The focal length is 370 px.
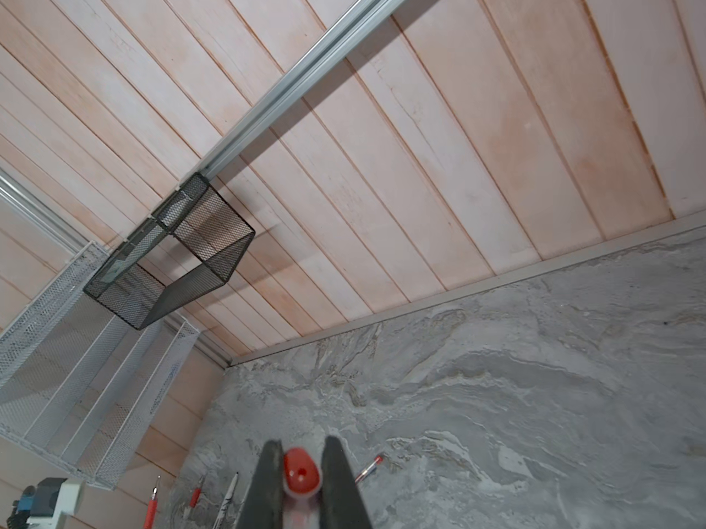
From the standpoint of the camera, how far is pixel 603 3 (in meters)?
0.37

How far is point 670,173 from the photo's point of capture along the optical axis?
1.481ft

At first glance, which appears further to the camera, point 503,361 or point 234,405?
point 234,405

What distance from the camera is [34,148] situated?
24.44 inches

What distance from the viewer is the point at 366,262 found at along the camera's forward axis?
2.101 feet

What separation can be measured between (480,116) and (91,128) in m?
0.61

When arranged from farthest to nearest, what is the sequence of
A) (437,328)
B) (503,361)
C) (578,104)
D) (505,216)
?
(437,328) > (505,216) > (503,361) > (578,104)

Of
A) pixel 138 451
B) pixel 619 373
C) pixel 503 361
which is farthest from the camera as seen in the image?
pixel 138 451

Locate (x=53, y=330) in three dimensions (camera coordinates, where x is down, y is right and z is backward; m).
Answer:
(0.129, -0.622, -0.686)

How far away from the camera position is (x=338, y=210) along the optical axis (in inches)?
23.03

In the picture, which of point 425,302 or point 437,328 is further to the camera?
point 425,302

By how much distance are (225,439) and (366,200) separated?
53.6 cm

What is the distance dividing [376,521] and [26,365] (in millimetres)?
682

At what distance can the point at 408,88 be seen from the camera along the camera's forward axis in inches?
17.57

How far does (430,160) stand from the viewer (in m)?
0.50

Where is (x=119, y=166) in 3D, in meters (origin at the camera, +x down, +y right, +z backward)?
(-0.168, -0.429, -0.613)

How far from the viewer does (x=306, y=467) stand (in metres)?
0.09

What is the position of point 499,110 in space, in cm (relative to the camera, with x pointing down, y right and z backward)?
(-16.5, 16.3, -44.4)

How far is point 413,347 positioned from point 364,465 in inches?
6.64

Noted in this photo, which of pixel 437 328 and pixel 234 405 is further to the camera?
pixel 234 405

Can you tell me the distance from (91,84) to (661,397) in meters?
0.78

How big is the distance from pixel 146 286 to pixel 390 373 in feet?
1.78

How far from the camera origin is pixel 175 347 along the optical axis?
2.519ft
